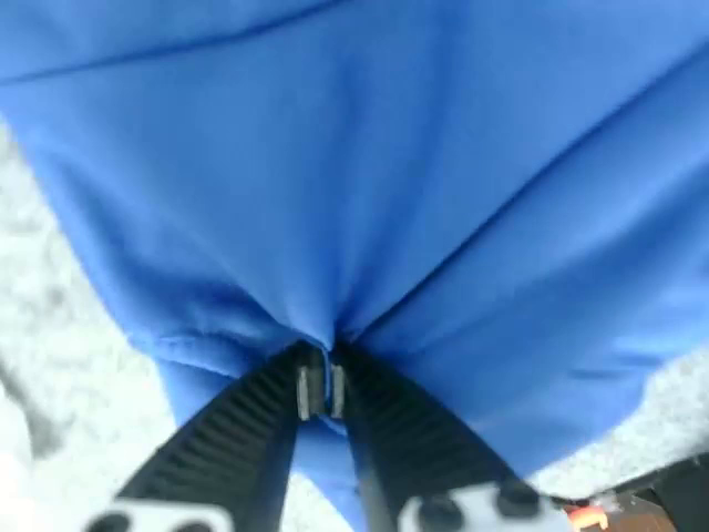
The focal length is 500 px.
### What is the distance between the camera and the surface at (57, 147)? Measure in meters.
0.098 meters

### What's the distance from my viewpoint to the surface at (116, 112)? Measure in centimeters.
9.5 centimeters

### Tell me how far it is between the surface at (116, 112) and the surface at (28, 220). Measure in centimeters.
4.5 centimeters

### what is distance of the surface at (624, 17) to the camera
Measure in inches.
3.9 inches

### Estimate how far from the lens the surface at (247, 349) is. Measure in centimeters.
13.4 centimeters

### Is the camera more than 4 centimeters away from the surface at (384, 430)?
yes

